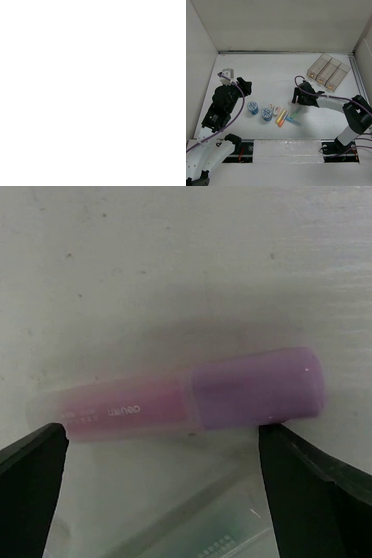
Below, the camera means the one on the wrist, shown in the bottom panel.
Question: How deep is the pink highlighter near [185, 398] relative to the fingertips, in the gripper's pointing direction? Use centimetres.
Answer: Looking down the gripper's axis, the fingertips are behind the pink highlighter near [185, 398] by 0.6 centimetres.

